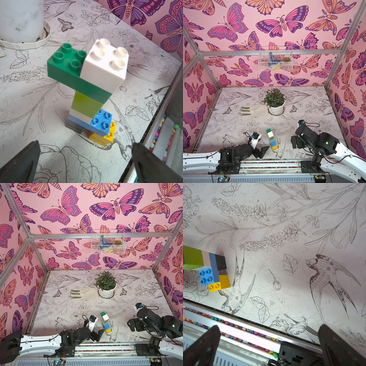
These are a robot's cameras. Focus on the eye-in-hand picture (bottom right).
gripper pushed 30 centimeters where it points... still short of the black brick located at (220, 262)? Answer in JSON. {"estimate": false}
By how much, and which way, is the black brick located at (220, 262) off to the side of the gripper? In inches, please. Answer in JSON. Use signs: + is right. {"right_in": -4.9}
